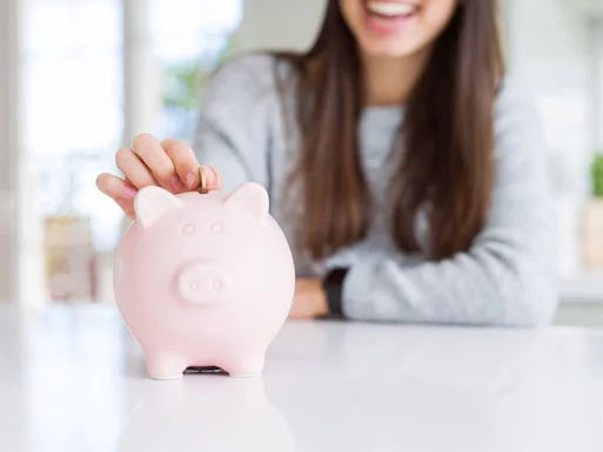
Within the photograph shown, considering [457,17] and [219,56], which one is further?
[219,56]

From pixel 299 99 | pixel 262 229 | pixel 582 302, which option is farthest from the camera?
pixel 582 302

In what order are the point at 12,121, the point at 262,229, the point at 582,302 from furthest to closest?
the point at 12,121 > the point at 582,302 > the point at 262,229

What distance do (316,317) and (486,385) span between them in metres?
0.57

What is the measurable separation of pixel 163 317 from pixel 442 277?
588 mm

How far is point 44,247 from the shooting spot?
428 centimetres

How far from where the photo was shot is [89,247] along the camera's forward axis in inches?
169

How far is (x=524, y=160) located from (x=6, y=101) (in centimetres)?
342

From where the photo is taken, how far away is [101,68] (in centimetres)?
408

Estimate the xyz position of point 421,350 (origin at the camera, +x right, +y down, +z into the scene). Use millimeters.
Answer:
(109, 113, 771)

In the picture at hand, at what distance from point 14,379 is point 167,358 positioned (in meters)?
0.11

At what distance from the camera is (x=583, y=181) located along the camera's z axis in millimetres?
3592

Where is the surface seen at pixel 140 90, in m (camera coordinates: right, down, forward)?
(-0.73, -0.62, 3.86)

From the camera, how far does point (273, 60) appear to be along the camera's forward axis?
4.71 feet

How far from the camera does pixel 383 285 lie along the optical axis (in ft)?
3.61

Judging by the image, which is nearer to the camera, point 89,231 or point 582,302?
point 582,302

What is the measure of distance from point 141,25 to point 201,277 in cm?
351

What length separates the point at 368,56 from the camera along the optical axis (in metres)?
1.42

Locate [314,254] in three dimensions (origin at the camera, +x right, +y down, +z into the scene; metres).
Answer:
(0.02, 0.04, 1.33)

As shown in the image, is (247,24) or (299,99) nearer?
(299,99)

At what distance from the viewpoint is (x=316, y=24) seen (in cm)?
322

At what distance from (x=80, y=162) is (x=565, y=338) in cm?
369

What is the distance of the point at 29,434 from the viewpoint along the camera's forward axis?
0.44 metres
